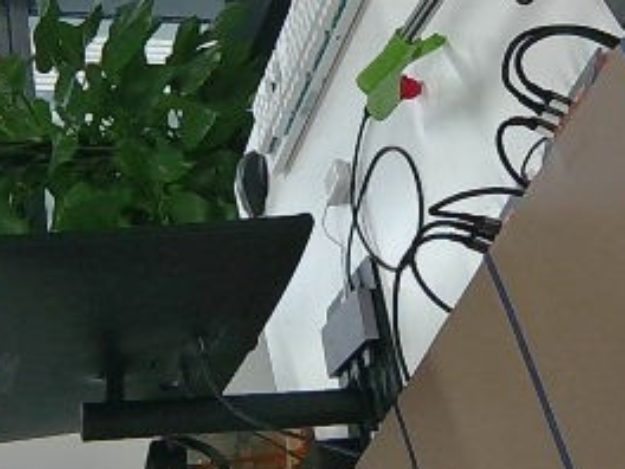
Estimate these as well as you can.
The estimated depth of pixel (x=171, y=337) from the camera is 46.9 in.
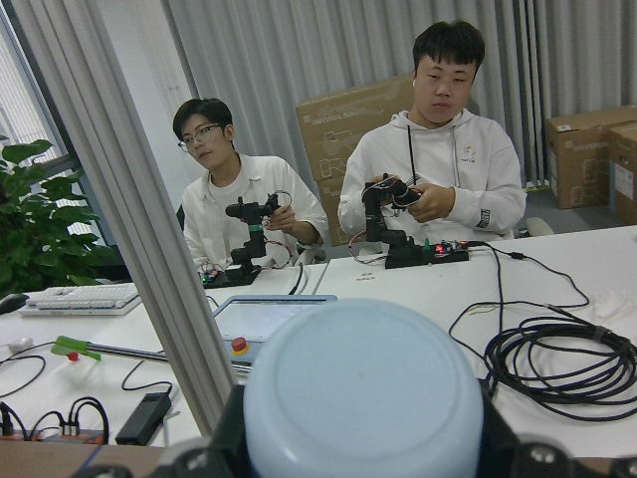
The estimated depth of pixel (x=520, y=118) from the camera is 118.8 in.
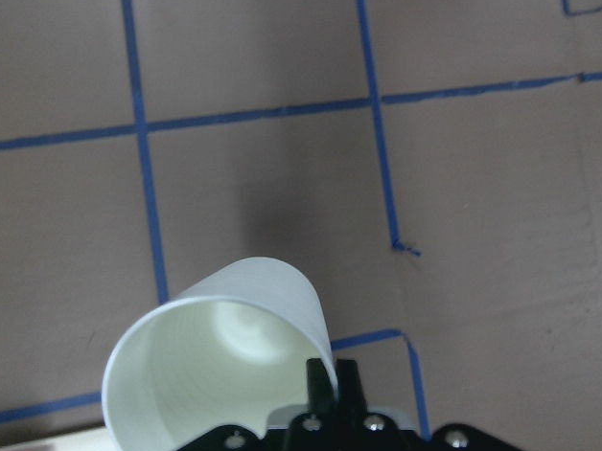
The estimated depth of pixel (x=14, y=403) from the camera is 15.4 in.
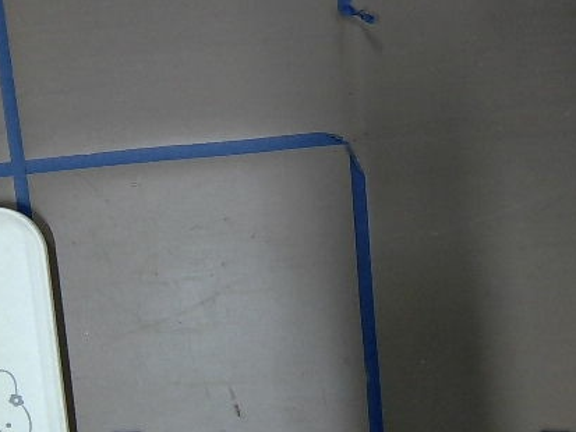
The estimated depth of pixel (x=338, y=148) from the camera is 17.9 in.
